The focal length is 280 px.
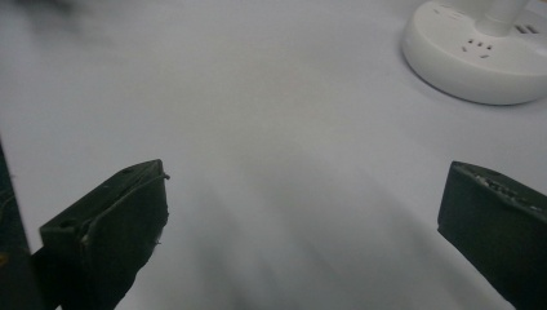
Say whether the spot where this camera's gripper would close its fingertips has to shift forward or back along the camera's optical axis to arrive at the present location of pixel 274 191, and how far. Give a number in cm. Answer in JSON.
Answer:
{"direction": "forward", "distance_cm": 4.7}

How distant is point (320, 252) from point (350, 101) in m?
0.116

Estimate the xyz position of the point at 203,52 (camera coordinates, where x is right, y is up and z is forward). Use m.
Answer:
(-0.060, 0.088, 0.242)

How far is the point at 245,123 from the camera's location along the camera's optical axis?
19.1 centimetres

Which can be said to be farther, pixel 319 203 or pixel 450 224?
pixel 319 203

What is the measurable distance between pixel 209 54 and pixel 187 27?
5.2 centimetres

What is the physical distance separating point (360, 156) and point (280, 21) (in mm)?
174

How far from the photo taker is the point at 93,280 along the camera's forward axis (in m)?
0.057

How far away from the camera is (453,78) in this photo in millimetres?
199

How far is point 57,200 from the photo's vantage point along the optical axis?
154mm

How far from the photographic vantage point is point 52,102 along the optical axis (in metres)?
0.201

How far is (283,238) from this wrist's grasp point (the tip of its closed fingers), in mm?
48

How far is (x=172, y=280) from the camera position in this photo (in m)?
0.130

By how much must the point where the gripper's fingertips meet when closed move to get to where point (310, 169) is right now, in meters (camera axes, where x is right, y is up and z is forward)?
(0.014, -0.003, 0.057)

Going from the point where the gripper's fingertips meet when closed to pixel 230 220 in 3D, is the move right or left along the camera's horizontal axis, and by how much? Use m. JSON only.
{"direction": "left", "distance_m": 0.032}

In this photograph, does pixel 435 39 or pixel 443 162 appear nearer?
pixel 443 162

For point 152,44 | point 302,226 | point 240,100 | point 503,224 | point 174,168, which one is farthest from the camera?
point 152,44

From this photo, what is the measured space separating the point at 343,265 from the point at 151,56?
0.219 m

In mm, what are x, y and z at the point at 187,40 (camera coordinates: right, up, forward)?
(-77, 103, 253)

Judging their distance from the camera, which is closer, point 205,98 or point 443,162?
point 443,162

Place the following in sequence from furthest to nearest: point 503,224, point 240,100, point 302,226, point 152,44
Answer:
point 152,44
point 240,100
point 302,226
point 503,224

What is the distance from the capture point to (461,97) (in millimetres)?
206

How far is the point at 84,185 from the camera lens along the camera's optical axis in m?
0.160

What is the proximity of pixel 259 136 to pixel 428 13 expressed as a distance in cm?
17.7

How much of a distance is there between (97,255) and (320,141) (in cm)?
14.5

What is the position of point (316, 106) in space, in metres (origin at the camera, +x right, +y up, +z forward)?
(0.031, 0.035, 0.202)

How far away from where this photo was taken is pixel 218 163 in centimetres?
17.1
